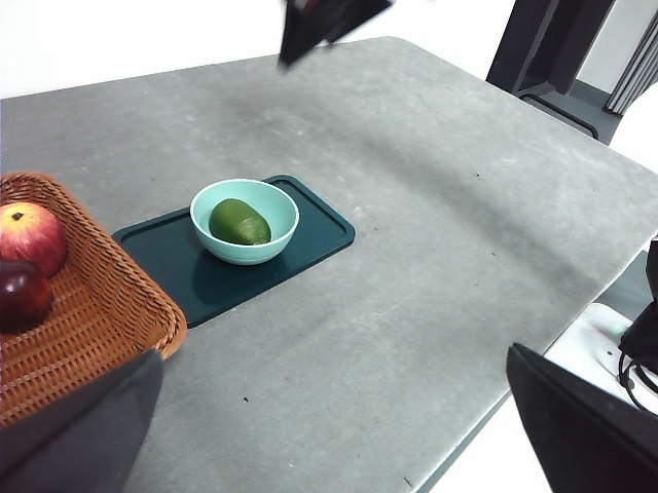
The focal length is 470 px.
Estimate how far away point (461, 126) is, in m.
0.924
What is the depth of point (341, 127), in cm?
83.9
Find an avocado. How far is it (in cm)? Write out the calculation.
Position in the image: (233, 223)
Endpoints: (211, 215), (270, 230)
Apparent size = √((270 - 211)² + (230 - 215)²) = 61 px
True size ≈ 7.1 cm
Depth = focal length · true size / apparent size = 470 · 7.1 / 61 = 54.7 cm
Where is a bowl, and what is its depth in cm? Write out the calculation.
Position in the image: (268, 199)
Endpoints: (193, 221), (297, 221)
Apparent size = 297 - 193 = 104 px
True size ≈ 12.0 cm
Depth = focal length · true size / apparent size = 470 · 12.0 / 104 = 54.2 cm
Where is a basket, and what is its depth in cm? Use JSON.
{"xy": [110, 313], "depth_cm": 45.9}
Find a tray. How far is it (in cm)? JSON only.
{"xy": [207, 287], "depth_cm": 51.9}
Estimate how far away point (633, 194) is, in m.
0.843
